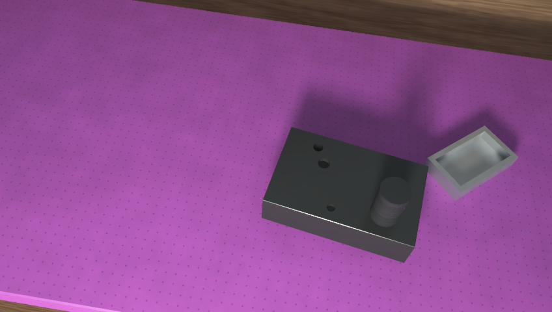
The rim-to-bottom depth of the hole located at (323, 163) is 0.5cm.
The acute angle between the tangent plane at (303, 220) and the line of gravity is 0 degrees.
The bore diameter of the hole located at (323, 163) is 1.5cm.
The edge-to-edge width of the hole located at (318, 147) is 1.2cm.
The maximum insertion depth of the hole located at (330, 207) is 0.3cm.
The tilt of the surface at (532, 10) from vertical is 0 degrees.
